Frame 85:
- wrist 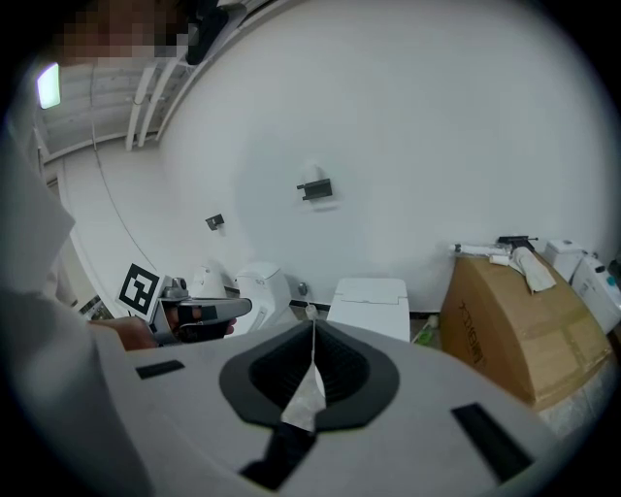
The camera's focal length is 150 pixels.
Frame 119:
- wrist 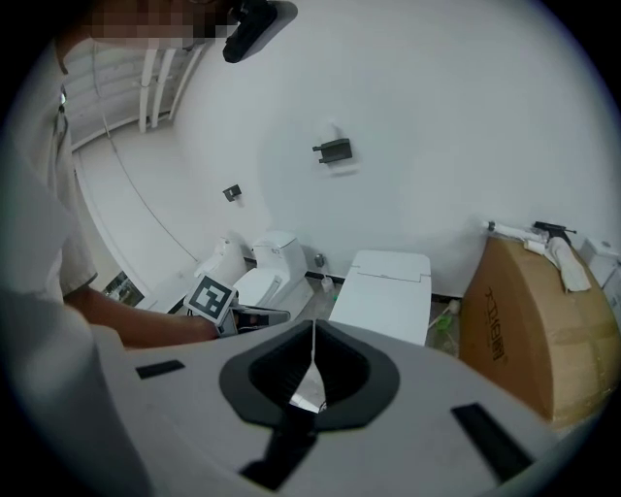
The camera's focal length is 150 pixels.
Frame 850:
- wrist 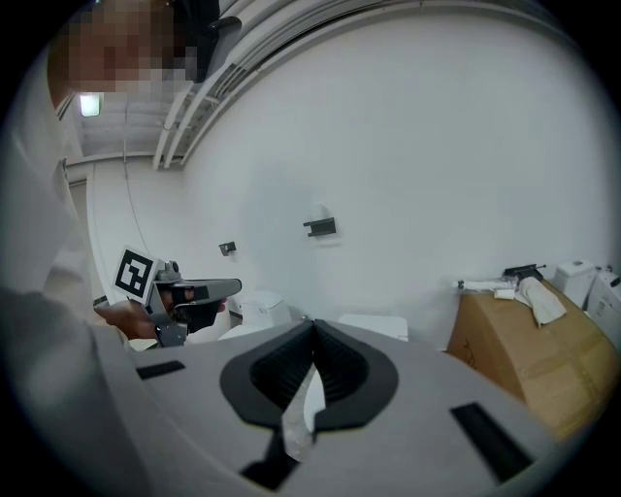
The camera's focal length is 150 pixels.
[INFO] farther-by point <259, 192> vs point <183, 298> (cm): 95.4
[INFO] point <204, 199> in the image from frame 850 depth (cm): 161.1
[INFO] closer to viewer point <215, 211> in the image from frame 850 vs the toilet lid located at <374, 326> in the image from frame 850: toilet lid located at <374, 326> in the image from frame 850
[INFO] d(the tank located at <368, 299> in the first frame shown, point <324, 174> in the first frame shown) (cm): 73.8
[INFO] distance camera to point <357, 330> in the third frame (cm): 8.7
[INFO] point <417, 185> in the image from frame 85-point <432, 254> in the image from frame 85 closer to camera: point <417, 185> in the image from frame 85
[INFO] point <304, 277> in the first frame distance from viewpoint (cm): 122.2
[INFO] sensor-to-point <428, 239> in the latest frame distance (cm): 64.9
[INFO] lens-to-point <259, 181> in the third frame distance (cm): 108.1
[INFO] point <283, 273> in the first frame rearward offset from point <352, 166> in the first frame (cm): 60.1
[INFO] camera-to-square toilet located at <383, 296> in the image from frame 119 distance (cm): 57.7
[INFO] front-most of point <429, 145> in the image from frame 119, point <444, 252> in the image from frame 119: point <429, 145> in the image from frame 119
